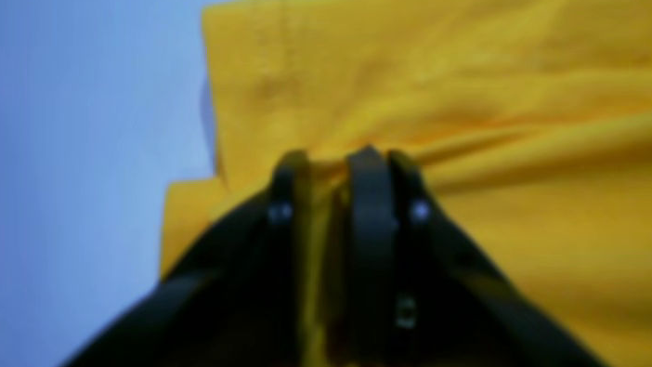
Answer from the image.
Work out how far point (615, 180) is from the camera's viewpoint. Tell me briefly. Looks like 11.5 cm.
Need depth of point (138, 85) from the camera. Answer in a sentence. I'd estimate 13.6 cm.
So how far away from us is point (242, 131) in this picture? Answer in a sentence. It's 12.5 cm away.
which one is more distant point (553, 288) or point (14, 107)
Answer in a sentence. It would be point (14, 107).
